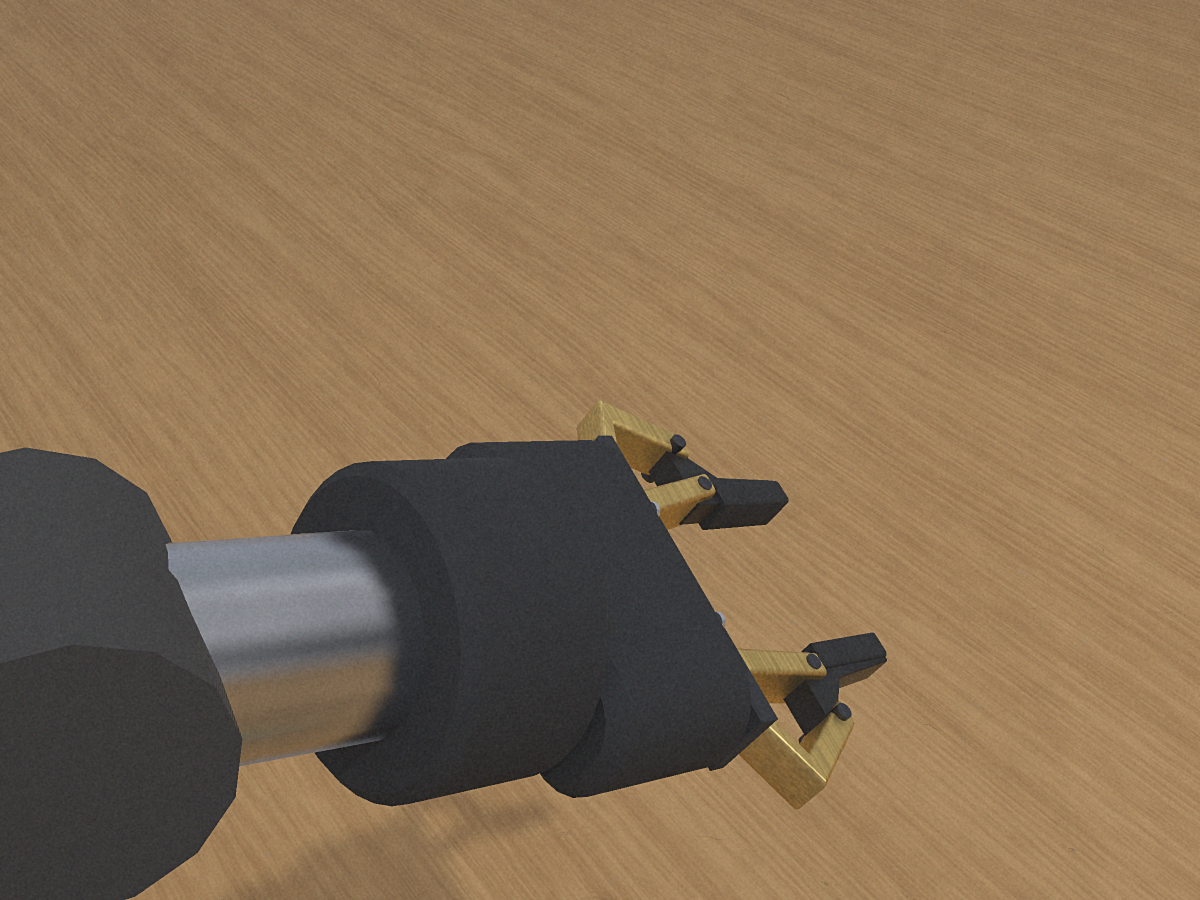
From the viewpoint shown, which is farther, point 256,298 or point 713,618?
point 256,298

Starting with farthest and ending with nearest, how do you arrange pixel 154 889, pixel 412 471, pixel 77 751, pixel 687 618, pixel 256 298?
pixel 256 298 > pixel 154 889 > pixel 687 618 > pixel 412 471 > pixel 77 751

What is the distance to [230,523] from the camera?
3.362 ft

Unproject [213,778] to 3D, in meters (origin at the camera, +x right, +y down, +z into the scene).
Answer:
(-0.067, 0.057, 0.263)

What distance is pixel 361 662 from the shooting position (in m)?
0.298

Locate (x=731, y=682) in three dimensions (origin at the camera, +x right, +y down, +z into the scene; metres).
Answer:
(0.031, 0.054, 0.353)

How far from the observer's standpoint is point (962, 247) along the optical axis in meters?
1.404

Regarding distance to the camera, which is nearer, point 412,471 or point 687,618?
point 412,471

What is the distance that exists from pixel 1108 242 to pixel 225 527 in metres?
0.861

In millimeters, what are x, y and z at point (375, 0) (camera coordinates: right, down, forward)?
(-308, -616, 2083)

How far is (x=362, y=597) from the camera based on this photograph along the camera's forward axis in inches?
11.82

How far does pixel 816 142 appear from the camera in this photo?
5.352 ft

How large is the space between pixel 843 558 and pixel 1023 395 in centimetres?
27.1

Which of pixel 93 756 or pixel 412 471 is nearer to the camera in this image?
pixel 93 756

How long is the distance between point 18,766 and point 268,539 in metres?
0.072

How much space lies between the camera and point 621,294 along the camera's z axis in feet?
4.330

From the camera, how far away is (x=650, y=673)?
0.338m

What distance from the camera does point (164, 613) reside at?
0.261m

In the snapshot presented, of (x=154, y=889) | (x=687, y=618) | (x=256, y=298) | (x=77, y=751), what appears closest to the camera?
(x=77, y=751)

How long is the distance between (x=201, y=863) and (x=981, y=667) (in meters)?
0.455

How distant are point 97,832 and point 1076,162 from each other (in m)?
1.493

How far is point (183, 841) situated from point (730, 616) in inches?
27.26

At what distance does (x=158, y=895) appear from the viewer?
75.3 centimetres
